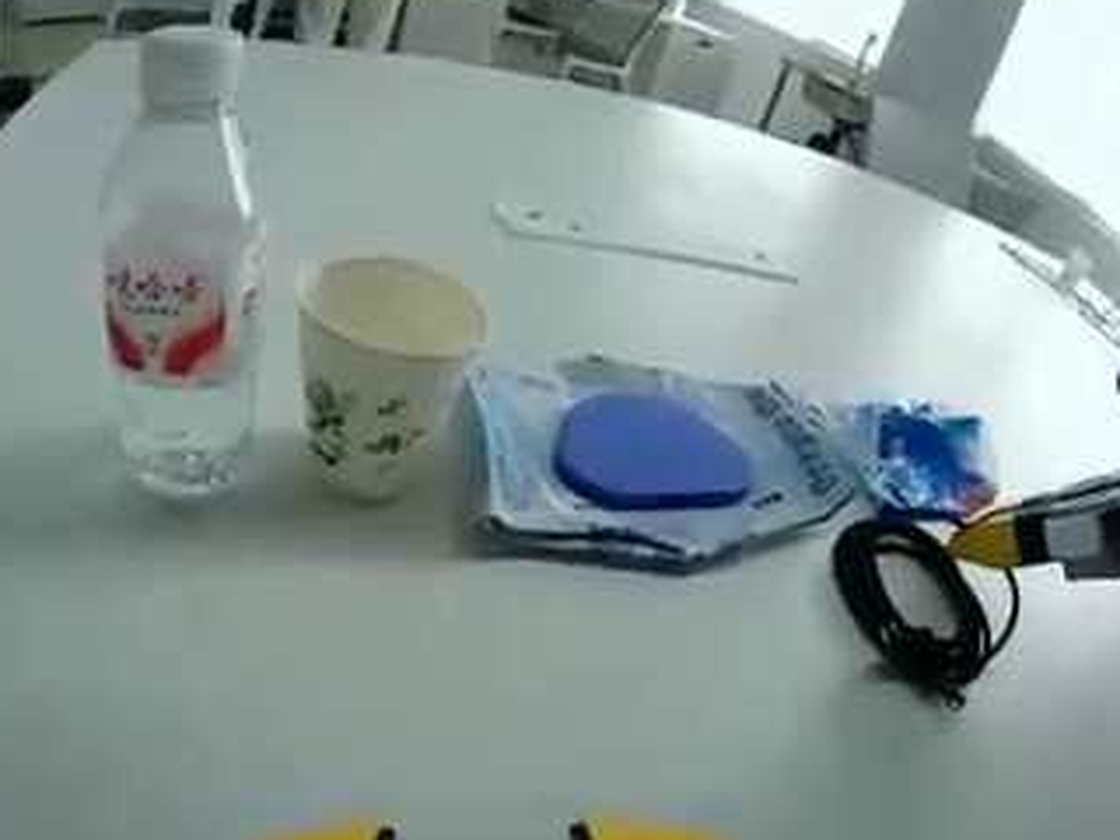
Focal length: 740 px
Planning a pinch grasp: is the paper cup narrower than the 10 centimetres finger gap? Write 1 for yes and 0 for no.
1
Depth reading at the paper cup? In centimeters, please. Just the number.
25.0
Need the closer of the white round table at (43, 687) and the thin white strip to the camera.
white round table
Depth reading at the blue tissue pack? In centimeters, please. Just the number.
41.9
